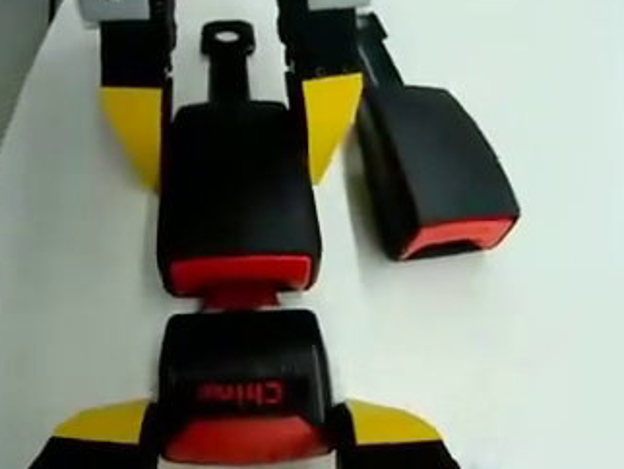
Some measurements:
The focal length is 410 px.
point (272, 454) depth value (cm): 10.6
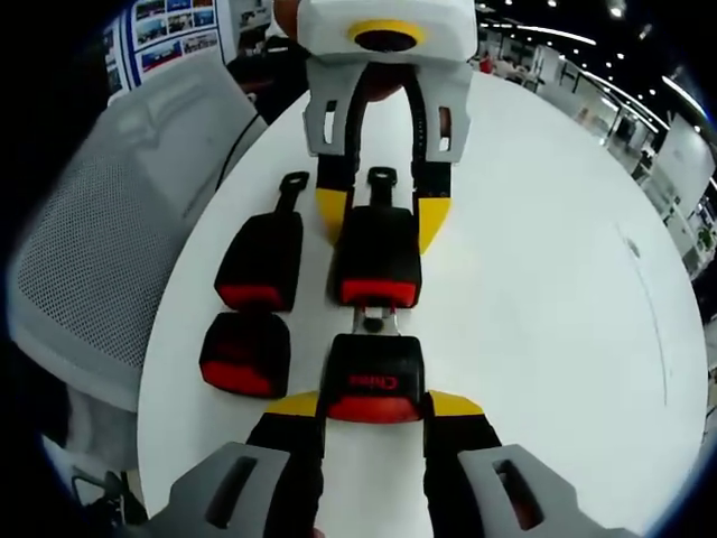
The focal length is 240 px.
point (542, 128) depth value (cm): 40.7
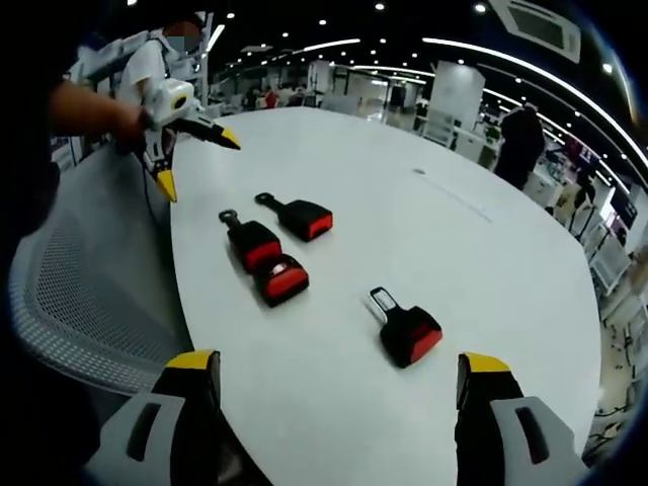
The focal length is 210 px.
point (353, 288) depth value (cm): 24.4
